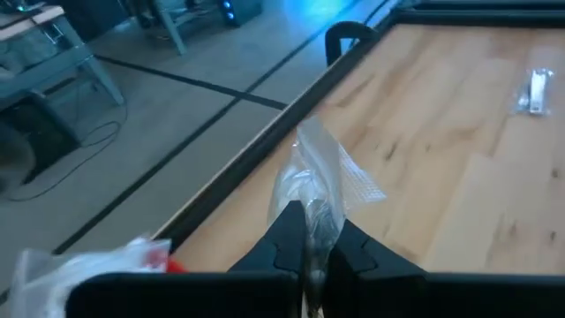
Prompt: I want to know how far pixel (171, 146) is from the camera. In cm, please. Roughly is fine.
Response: Depth: 207cm.

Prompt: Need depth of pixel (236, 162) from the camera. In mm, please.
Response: 386mm, roughly.

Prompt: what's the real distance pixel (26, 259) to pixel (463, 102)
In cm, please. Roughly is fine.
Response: 49cm

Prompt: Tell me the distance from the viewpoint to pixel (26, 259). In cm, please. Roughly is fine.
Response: The depth is 20cm.

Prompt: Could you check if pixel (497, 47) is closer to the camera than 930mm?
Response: yes

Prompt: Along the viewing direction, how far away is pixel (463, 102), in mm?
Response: I'd say 388mm.

